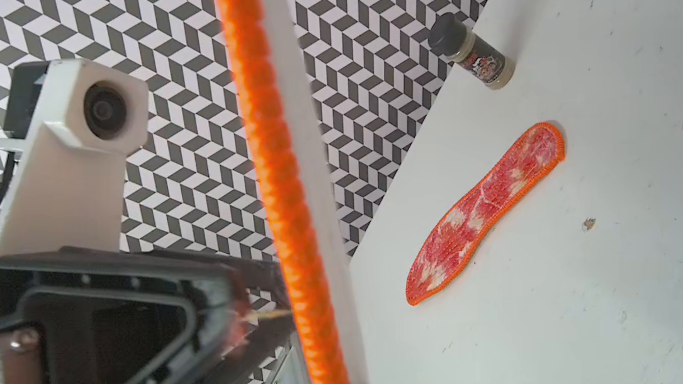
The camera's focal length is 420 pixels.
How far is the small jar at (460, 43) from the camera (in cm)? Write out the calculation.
Physical size ≈ 10.8 cm
Edge pixels: (433, 25), (511, 77)
Size in pixels = √((511 − 433)² + (77 − 25)²) = 94 px
Depth = focal length × physical size ÷ size in pixels = 420 × 10.8 ÷ 94 = 48.3 cm
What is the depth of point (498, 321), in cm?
38.1
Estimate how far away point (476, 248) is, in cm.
43.5
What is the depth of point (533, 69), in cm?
46.1
